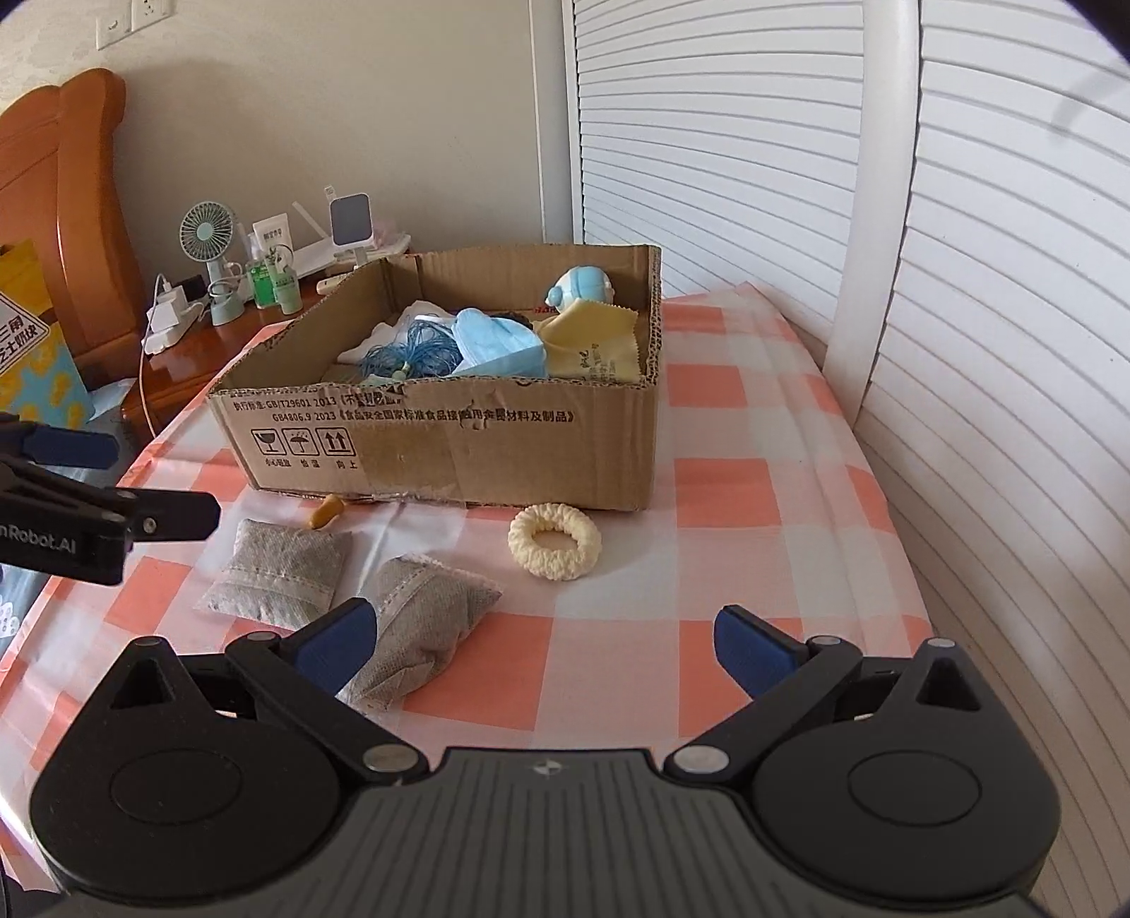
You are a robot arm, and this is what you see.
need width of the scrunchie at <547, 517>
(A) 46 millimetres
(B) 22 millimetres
(A) 46 millimetres
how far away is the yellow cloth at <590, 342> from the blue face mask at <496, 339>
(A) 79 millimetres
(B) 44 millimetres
(A) 79 millimetres
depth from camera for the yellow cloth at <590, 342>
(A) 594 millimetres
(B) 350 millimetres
(B) 350 millimetres
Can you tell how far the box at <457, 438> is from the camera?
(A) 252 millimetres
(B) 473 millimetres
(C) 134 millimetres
(A) 252 millimetres
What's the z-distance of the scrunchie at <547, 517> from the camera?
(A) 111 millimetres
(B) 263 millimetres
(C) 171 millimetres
(B) 263 millimetres
